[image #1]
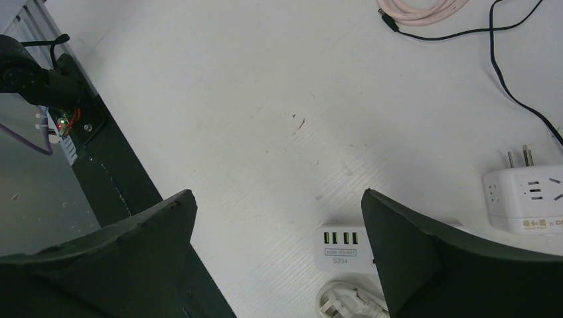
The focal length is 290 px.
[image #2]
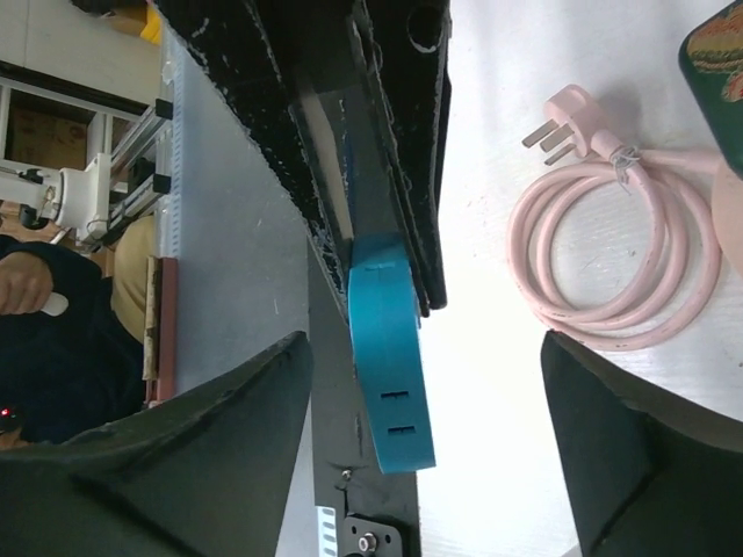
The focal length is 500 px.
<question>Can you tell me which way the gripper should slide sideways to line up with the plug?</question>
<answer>right</answer>
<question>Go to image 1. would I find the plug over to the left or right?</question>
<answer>right</answer>
